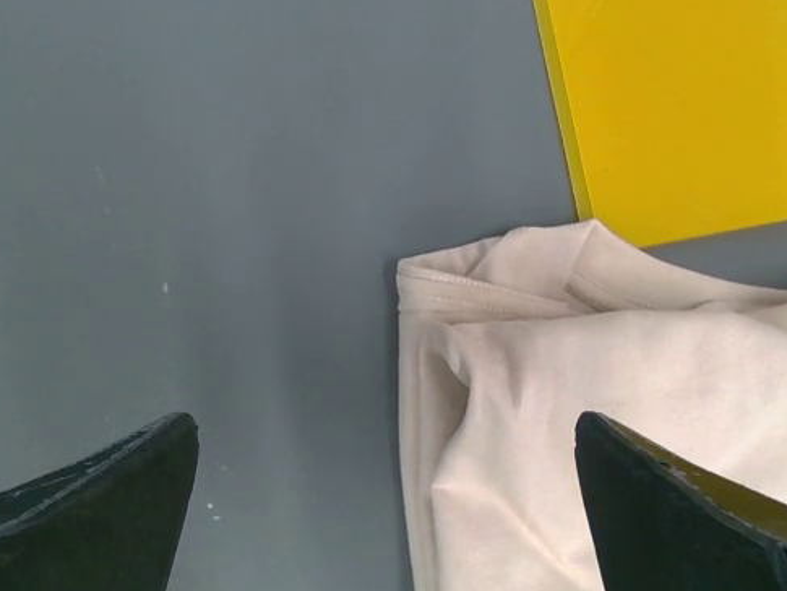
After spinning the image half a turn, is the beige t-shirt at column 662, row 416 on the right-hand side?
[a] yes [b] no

b

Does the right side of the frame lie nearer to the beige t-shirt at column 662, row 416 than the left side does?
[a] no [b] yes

b

